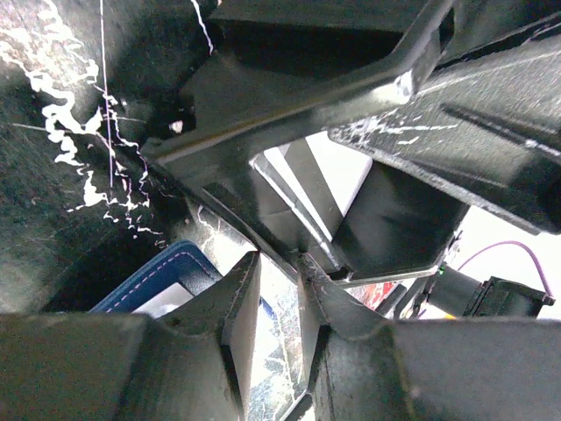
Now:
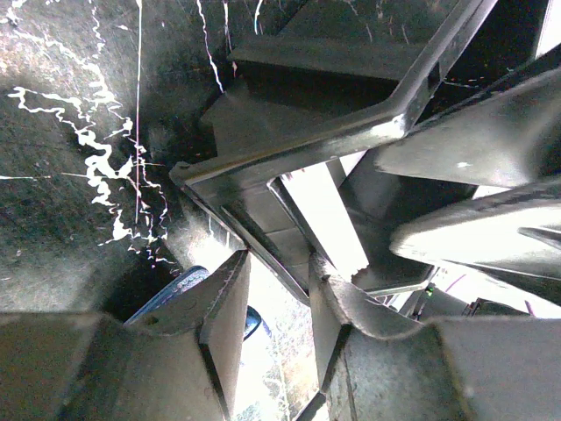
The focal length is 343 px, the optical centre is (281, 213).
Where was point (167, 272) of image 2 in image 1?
[152, 243]
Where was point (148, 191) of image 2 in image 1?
[123, 151]
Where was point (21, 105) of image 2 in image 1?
out of view
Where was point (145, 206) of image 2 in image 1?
[120, 168]
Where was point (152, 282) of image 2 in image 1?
[135, 255]
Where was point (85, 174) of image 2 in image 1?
[43, 127]
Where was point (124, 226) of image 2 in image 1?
[97, 190]
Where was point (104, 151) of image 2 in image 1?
[65, 100]
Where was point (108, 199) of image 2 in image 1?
[74, 158]
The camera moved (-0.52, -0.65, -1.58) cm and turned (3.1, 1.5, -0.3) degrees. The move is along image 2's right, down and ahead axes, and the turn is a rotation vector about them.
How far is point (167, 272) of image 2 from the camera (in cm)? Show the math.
Same point in image 1: (152, 243)
Lens distortion: small
Corrected for the turn = (152, 243) rotated by (-3.1, -1.5, 0.3) degrees = (141, 262)
Parallax in x = 141 - 167 = -26 px
Pixels from centre = 141 - 281 = -140 px
Depth = (focal length * move right - pixels from centre * move ahead) / parallax = (343 * (-0.52) - (-140) * (-1.58)) / (-26) = (-178.36 - 221.2) / (-26) = -399.56 / (-26) = 15.4 cm
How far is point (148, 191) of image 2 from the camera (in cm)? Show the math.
Same point in image 1: (123, 151)
Lens distortion: small
Corrected for the turn = (123, 151) rotated by (-3.1, -1.5, 0.3) degrees = (114, 168)
Parallax in x = 114 - 148 = -34 px
Pixels from centre = 114 - 281 = -167 px
Depth = (focal length * move right - pixels from centre * move ahead) / parallax = (343 * (-0.52) - (-167) * (-1.58)) / (-34) = (-178.36 - 263.86) / (-34) = -442.22 / (-34) = 13.0 cm
